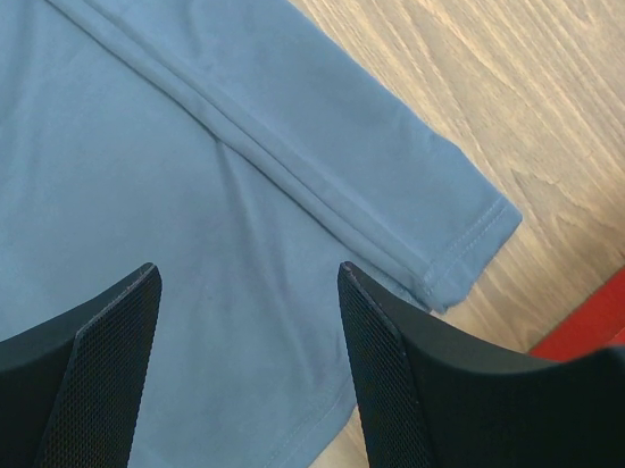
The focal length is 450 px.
Verify: TCP axis passes within 1.6 inches of the grey cloth at <118, 105>. Answer: no
How much reach is still needed along the approach axis to get level with the grey cloth at <118, 105>? [inches] Answer: 5.3 inches
